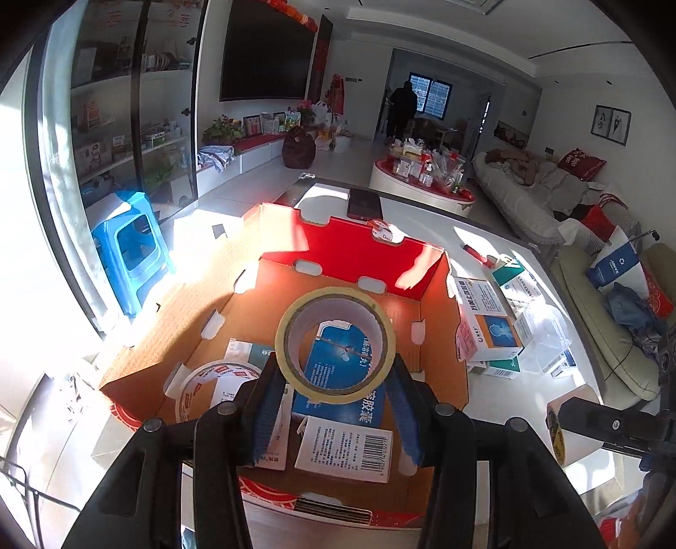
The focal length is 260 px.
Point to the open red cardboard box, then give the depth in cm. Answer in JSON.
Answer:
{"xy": [363, 254], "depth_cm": 31.6}

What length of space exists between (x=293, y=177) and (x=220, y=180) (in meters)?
0.737

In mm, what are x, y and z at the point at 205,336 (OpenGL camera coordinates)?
(-137, -49, -251)

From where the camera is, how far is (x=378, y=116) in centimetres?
435.5

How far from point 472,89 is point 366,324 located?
7135mm

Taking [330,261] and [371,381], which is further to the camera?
[330,261]

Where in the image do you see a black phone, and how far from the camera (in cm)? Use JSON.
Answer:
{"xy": [363, 203], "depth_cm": 55.2}

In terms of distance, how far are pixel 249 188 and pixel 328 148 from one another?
6.269ft

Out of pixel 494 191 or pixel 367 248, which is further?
pixel 494 191

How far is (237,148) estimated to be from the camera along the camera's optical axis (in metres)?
1.807

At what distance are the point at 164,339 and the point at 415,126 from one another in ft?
20.901

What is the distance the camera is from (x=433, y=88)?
4453mm

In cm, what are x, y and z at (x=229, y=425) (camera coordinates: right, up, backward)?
(-3.2, -4.1, -6.8)

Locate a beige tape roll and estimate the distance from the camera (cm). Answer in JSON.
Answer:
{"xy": [292, 338], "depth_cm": 10.1}

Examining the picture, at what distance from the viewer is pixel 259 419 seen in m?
0.073

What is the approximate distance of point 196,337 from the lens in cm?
23.6

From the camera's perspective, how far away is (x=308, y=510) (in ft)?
0.328

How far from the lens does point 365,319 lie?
0.107 meters

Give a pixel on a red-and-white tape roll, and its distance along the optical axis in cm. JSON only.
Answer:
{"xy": [203, 389], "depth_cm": 18.9}

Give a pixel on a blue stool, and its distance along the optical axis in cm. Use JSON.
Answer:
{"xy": [127, 254], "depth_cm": 98.3}

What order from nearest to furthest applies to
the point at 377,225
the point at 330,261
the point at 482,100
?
the point at 330,261 < the point at 377,225 < the point at 482,100

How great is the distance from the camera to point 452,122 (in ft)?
16.168
